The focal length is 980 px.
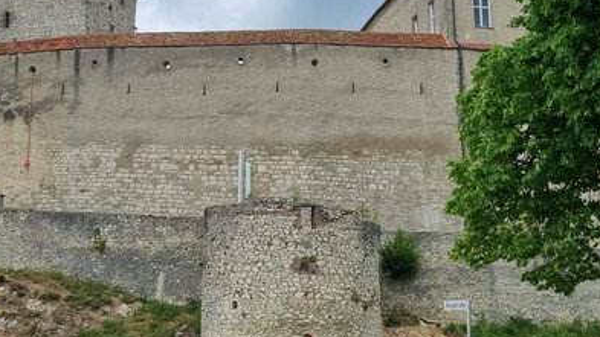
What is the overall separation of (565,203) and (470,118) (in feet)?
6.84

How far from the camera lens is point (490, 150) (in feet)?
49.8

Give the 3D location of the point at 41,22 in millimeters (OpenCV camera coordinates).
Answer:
(-14142, -8018, 52981)

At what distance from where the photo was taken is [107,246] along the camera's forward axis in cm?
3194

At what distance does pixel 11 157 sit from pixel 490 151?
94.5 ft

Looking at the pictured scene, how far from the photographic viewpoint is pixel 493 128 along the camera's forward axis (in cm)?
1559

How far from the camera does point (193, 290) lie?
30.9 meters

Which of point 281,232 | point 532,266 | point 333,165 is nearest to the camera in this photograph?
point 281,232

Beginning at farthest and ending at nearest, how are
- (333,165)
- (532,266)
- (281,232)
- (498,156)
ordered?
(333,165)
(532,266)
(281,232)
(498,156)

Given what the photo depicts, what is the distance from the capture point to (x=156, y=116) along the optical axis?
1550 inches

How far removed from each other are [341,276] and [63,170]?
64.5 feet

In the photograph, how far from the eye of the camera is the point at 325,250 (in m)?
22.9

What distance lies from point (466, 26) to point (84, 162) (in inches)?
646

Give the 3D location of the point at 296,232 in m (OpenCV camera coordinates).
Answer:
(-0.08, 1.48, 22.91)

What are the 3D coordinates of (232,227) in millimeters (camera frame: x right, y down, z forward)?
(-1597, 1404, 23366)

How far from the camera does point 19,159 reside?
3982 centimetres

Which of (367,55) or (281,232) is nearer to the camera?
(281,232)

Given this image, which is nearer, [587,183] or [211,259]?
[587,183]

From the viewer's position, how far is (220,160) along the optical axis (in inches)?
1532

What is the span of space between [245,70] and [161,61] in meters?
3.54

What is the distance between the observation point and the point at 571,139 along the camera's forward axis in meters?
13.7

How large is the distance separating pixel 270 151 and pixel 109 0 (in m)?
21.4

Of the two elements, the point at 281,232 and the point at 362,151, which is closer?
the point at 281,232
